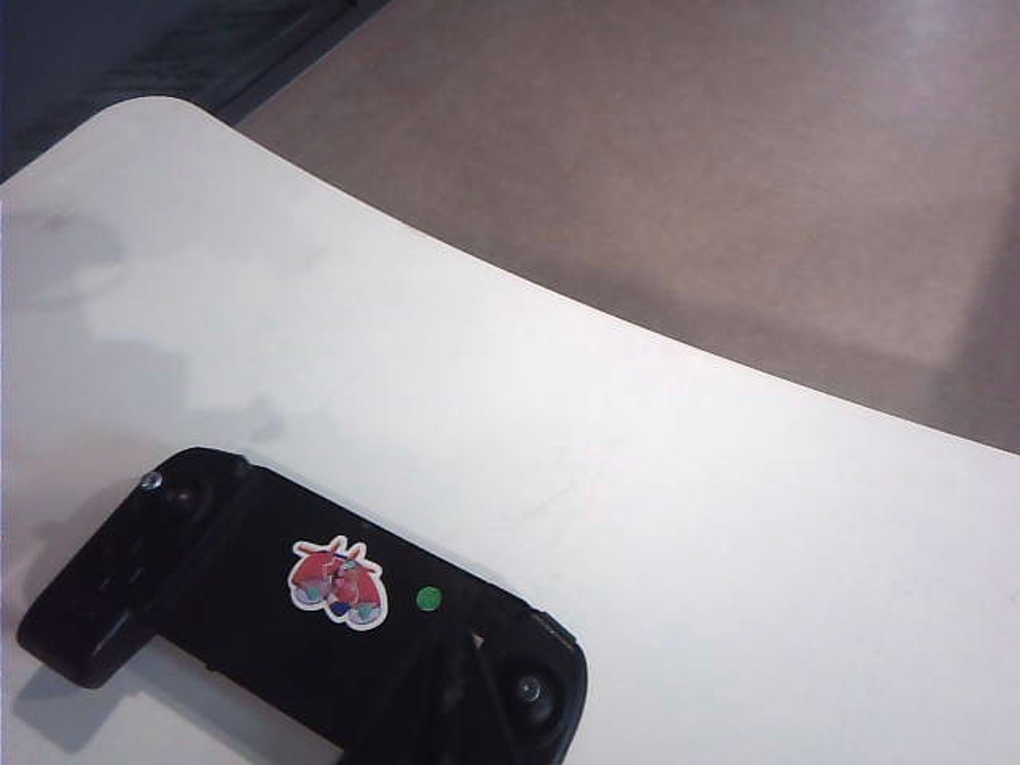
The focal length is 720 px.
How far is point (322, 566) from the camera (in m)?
0.308
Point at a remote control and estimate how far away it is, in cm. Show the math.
Location: (305, 623)
Opposite edges: (81, 547), (583, 699)
Size in the image = sqrt((583 - 81)**2 + (699 - 547)**2) = 525 px
Physical size ~ 21.5 cm
Distance from the camera = focal length * physical size / size in the image = 720 * 21.5 / 525 = 29.5 cm
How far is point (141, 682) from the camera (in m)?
0.307
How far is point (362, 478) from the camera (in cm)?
36.0
